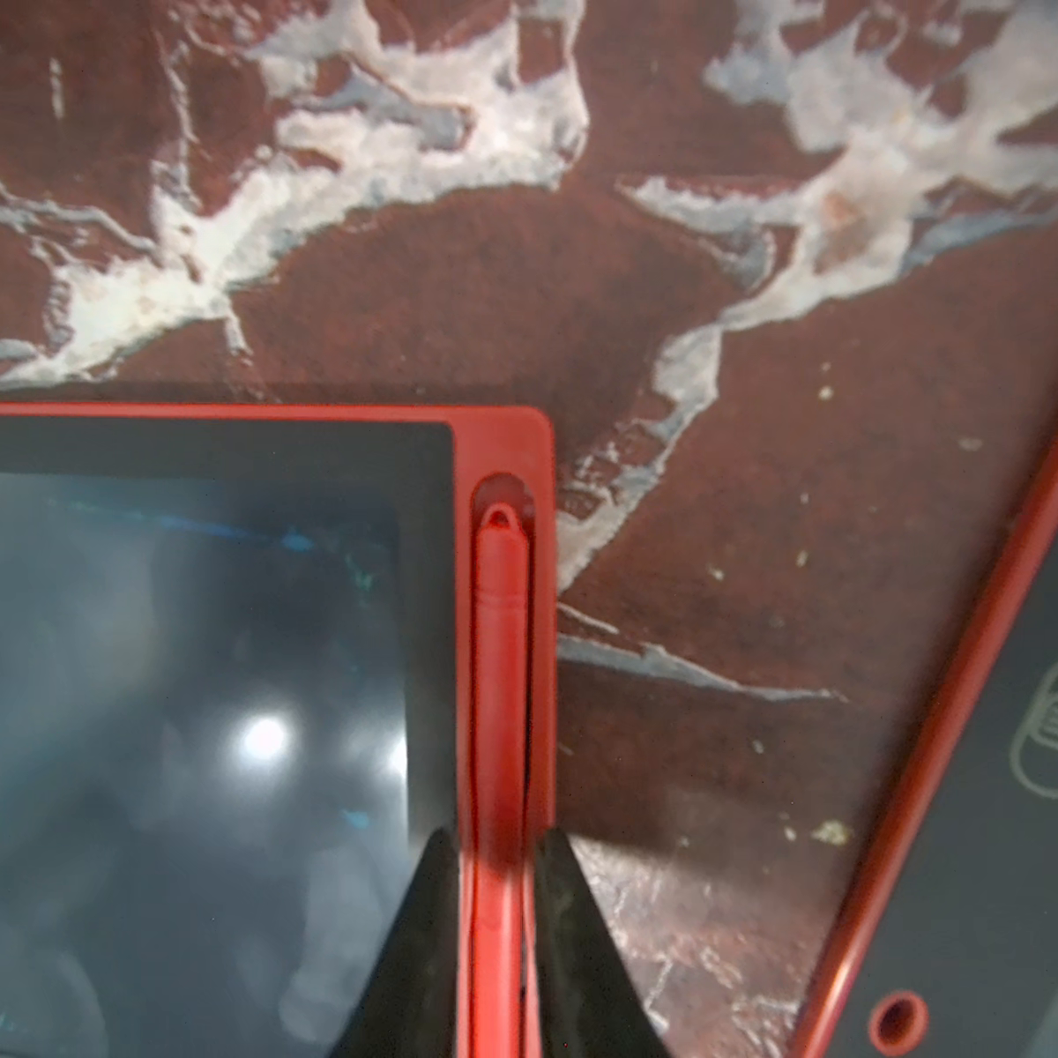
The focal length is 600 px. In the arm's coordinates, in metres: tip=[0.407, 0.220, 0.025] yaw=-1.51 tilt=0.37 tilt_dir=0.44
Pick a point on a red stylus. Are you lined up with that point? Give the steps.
Red stylus: at (501, 695)
Spot straight below the gripper: (498, 852)
Error right in the image ≈ 0.001 m
Error up in the image ≈ 0.026 m
Image right, in the arm's axes = (cos(yaw), sin(yaw)) = (cos(-1.51), sin(-1.51)) = (0.061, -0.998)
Image up, in the arm's axes = (-sin(yaw), cos(yaw)) = (0.998, 0.061)
Move = error right × image right + error up × image up = 0.001 × (0.061, -0.998) + 0.026 × (0.998, 0.061) = (0.026, 0.001) m
New position = tip + move = (0.407, 0.220) + (0.026, 0.001) = (0.433, 0.221) m
Length of the move = √(0.026² + 0.001²) = 0.026 m
Lined up (within 0.02 m)? 0.026 ≥ 0.02, so no
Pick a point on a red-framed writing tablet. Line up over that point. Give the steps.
Red-framed writing tablet: at (29, 687)
Spot straight below the gripper: (498, 852)
Error right in the image ≈ -0.092 m
Error up in the image ≈ 0.019 m
Image right, in the arm's axes = (cos(yaw), sin(yaw)) = (cos(-1.51), sin(-1.51)) = (0.061, -0.998)
Image up, in the arm's axes = (-sin(yaw), cos(yaw)) = (0.998, 0.061)
Move = error right × image right + error up × image up = -0.092 × (0.061, -0.998) + 0.019 × (0.998, 0.061) = (0.013, 0.093) m
New position = tip + move = (0.407, 0.220) + (0.013, 0.093) = (0.420, 0.313) m
Length of the move = √(0.013² + 0.093²) = 0.094 m
Lined up to begin with (within 0.02 m)? 0.094 ≥ 0.02, so no
